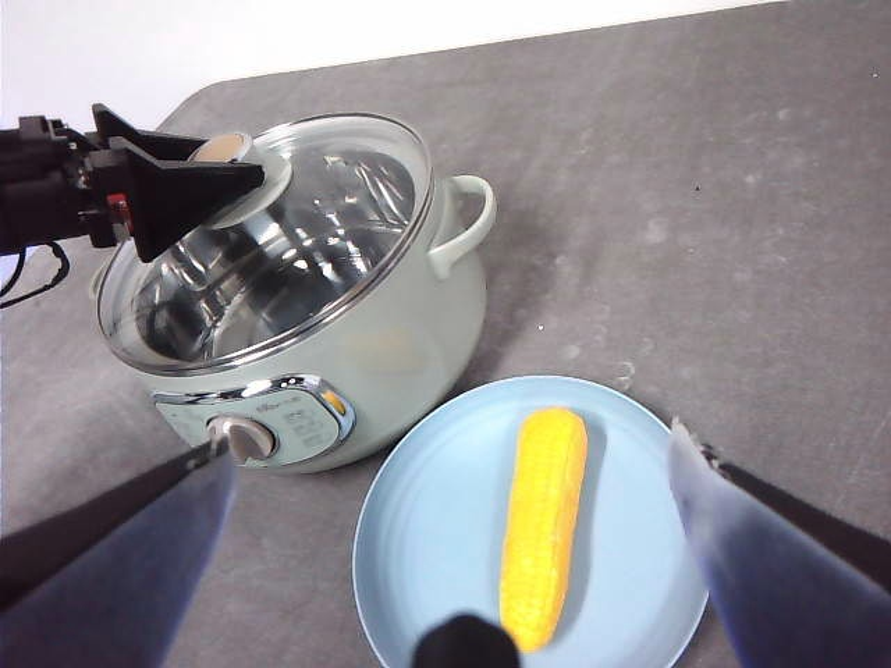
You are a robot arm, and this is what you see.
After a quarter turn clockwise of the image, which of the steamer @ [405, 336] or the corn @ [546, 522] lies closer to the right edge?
the steamer
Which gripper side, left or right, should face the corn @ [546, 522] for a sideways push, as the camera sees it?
right
